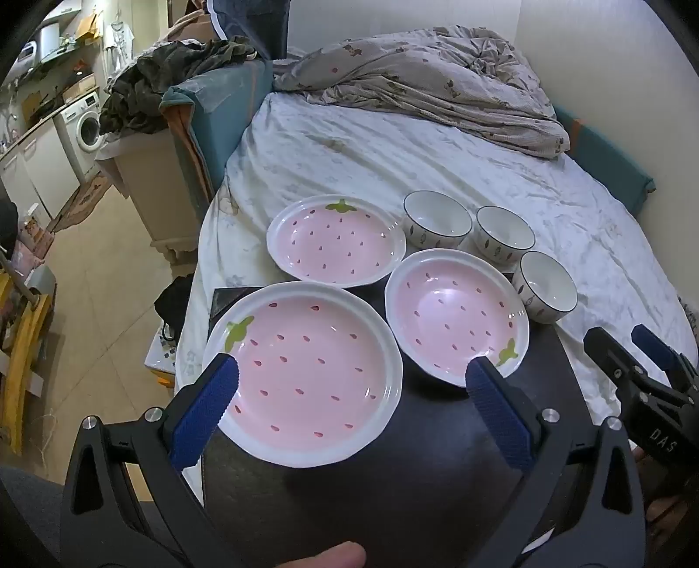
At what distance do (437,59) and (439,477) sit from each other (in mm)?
1240

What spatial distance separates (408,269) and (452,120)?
791mm

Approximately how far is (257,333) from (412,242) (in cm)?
26.0

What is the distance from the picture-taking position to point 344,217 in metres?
0.44

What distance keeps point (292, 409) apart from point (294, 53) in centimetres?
137.9

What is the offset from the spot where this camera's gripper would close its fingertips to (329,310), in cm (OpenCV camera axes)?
(-2.5, -0.1, 17.4)

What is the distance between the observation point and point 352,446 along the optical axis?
7.92 inches

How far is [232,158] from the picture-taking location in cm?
51.0

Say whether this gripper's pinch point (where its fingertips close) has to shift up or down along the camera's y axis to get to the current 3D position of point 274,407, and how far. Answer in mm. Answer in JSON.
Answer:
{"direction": "down", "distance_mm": 90}

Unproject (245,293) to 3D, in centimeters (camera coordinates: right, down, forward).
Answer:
(-13.5, 1.7, 32.5)

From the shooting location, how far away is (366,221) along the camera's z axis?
1.409 feet

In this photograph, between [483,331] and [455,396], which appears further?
[483,331]

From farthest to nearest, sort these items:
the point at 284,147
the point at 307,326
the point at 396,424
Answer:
the point at 284,147, the point at 307,326, the point at 396,424

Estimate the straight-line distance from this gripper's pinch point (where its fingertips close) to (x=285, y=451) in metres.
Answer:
0.14

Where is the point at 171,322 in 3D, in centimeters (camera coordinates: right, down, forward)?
(-41.9, 9.8, 52.1)

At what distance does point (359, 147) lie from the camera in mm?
599

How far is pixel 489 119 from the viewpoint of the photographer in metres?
0.77

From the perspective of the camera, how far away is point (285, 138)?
1.965 feet

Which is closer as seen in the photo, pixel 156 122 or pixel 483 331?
pixel 483 331

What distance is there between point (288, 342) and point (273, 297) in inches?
2.09

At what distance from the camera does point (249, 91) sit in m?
0.59

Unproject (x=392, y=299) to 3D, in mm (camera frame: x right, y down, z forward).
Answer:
(48, 22, 306)

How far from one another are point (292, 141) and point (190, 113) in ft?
1.00

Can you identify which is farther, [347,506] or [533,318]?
[533,318]

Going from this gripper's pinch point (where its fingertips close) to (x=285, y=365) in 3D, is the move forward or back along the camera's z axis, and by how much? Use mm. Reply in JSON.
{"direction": "forward", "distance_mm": 137}

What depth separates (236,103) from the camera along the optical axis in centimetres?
49.1

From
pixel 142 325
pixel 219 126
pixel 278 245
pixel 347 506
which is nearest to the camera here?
pixel 347 506
